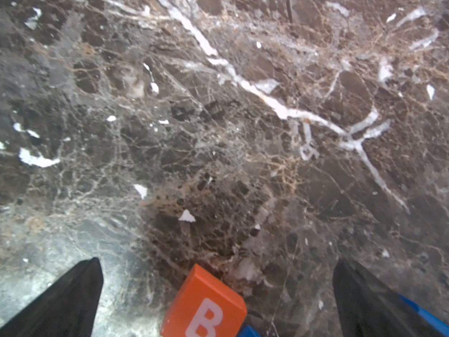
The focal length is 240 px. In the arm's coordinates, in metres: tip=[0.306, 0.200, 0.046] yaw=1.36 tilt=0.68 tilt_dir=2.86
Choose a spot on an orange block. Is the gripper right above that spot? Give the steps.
Orange block: pixel (207, 313)
Where the gripper would land: (212, 251)
Error right in the picture ~ -0.002 m
Error up in the picture ~ -0.022 m
Picture right, in the arm's axes = (cos(yaw), sin(yaw)) = (cos(1.36), sin(1.36)) = (0.209, 0.978)
Picture up, in the arm's axes = (-sin(yaw), cos(yaw)) = (-0.978, 0.209)
Move = error right * picture right + error up * picture up = -0.002 * (0.209, 0.978) + (-0.022) * (-0.978, 0.209) = (0.021, -0.007) m
Goal = tip + move = (0.306, 0.200) + (0.021, -0.007) = (0.327, 0.193) m
Distance to move = sqrt(0.021**2 + (-0.007)**2) = 0.022 m
Lined up (within 0.02 m)? 0.022 >= 0.02, so no
